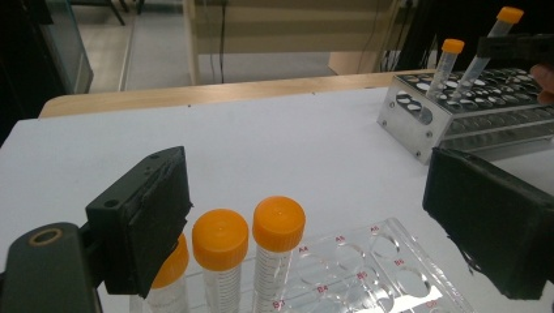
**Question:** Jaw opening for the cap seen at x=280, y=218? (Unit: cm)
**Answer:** Just about 1.9 centimeters.

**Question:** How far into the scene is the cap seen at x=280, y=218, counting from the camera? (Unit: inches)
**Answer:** Maybe 4.4 inches.

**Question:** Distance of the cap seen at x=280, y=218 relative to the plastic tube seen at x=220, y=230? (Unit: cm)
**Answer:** Approximately 2.3 centimeters.

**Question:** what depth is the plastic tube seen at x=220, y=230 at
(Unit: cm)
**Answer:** The camera is 10.3 centimeters from the plastic tube seen at x=220, y=230.

